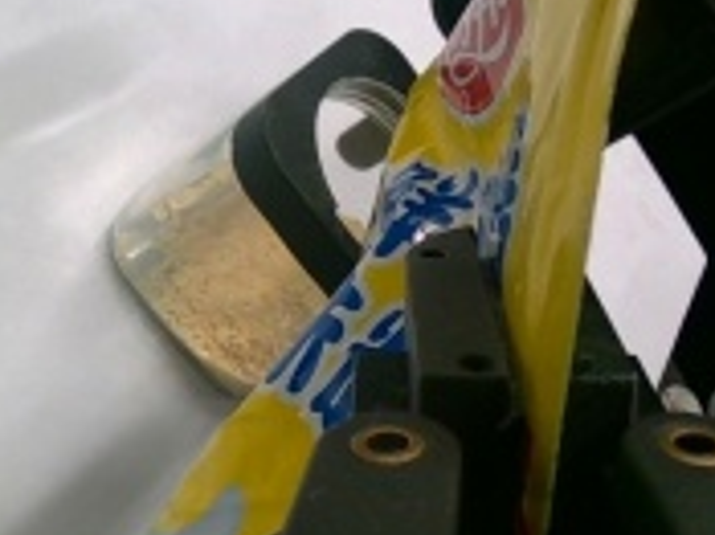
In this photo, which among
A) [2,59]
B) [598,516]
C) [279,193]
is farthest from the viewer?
[2,59]

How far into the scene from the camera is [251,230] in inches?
8.98

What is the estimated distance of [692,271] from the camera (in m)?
0.534

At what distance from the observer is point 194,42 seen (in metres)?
0.321

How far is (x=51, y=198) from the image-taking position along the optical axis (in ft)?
0.859

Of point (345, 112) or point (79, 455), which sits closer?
point (79, 455)

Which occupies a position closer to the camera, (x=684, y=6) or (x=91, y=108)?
(x=684, y=6)

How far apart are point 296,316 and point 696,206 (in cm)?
104.9

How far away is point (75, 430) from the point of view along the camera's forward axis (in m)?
0.243

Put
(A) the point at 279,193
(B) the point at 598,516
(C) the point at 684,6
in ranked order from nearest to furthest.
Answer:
1. (B) the point at 598,516
2. (A) the point at 279,193
3. (C) the point at 684,6

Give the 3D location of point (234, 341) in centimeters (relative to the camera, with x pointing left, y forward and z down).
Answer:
(3.5, 25.8, 2.1)

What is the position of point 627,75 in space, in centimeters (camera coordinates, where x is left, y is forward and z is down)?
(-7.7, 25.3, -5.5)

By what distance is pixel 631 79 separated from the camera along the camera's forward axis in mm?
253

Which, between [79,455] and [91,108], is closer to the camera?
[79,455]

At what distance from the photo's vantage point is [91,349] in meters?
0.254

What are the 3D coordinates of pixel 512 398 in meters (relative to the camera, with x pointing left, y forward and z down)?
(-0.015, 0.084, 0.012)

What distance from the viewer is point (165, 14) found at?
31.7 cm

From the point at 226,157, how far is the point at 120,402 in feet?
0.265

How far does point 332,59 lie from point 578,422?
176mm

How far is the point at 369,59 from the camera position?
0.825 ft

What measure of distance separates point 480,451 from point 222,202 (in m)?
0.157

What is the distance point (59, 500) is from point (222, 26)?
183mm

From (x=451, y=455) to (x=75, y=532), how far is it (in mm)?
188
